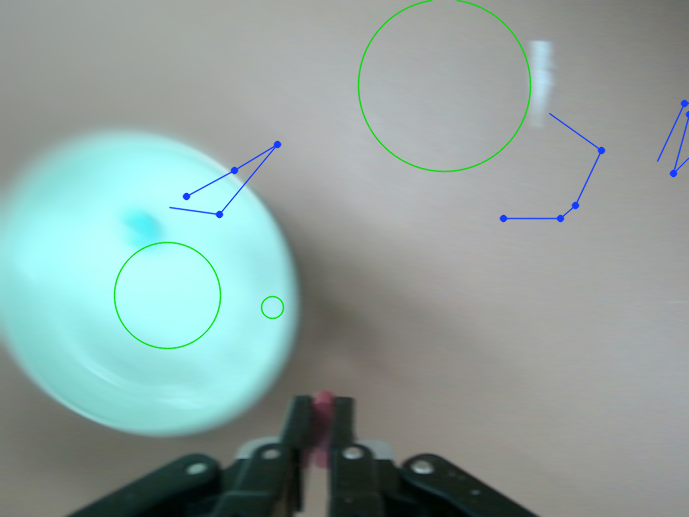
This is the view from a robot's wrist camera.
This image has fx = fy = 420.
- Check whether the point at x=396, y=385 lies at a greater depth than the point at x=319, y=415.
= Yes
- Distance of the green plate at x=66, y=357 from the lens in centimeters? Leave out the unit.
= 29.3
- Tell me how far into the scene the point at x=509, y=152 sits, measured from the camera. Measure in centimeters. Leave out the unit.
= 27.6
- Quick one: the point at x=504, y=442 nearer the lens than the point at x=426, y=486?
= No
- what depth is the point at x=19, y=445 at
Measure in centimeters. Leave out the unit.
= 31.8
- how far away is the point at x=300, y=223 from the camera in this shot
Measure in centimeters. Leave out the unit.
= 28.7
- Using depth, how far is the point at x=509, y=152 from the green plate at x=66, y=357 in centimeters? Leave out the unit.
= 33.8
